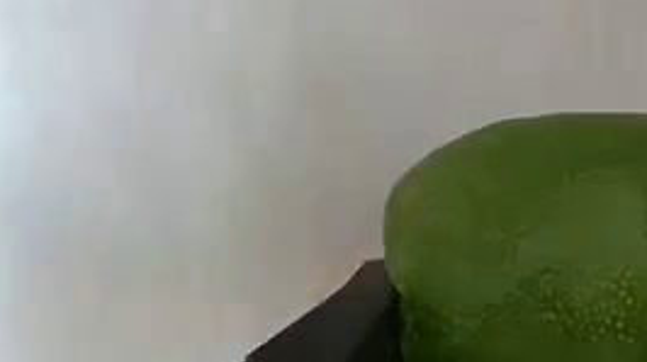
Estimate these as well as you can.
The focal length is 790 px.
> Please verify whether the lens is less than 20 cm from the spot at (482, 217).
yep
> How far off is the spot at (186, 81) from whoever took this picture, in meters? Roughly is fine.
0.28 m
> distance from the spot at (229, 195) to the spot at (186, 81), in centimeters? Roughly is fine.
4 cm
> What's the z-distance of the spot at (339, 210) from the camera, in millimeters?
298 mm
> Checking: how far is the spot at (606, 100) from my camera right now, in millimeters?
324 mm
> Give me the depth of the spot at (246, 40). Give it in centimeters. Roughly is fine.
29 cm
